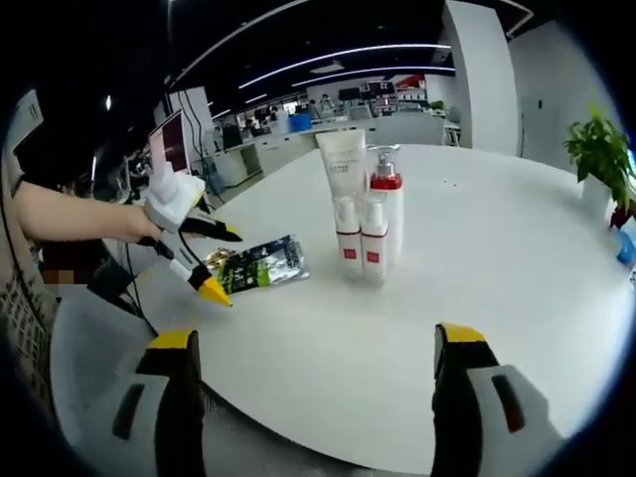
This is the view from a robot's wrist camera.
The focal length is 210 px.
- How far is the point at (x=172, y=173) from where the picture was taken?
Options: 0.200 metres | 0.138 metres
- 0.200 metres
- For this image, is the point at (x=328, y=289) less than 0.5 metres away from the camera?
Options: No | Yes
- Yes
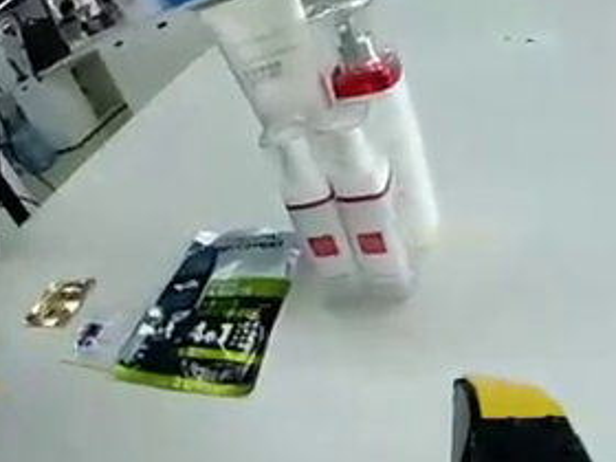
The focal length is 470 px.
- How far is the point at (x=69, y=47) from where the picture was taken?
Options: 0.383 metres | 3.151 metres | 0.773 metres | 1.561 metres
- 3.151 metres
- For this image, is the point at (x=465, y=401) less than 0.058 metres away from the camera?
Options: No | Yes
- No
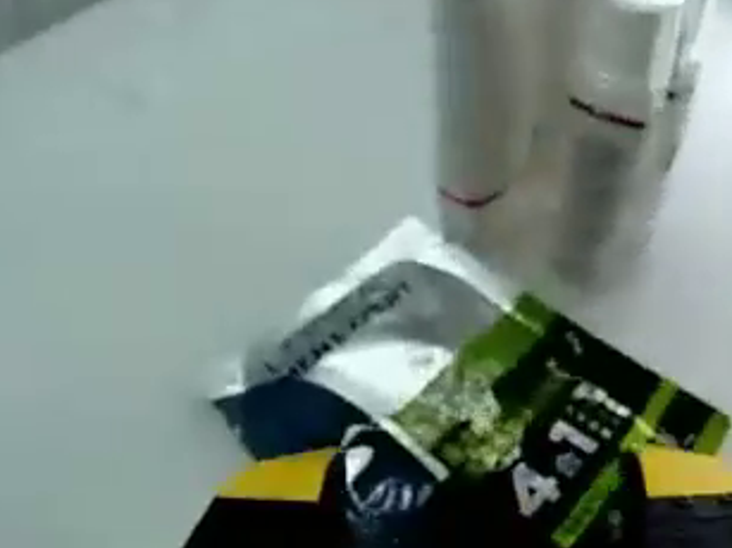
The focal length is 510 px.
- How far is the point at (x=306, y=430) from where the picture was taken?
Options: 0.487 metres | 0.285 metres | 0.167 metres
- 0.167 metres
- For this image, is the point at (x=525, y=41) less than 0.08 metres away from the camera?
Options: No | Yes
- No
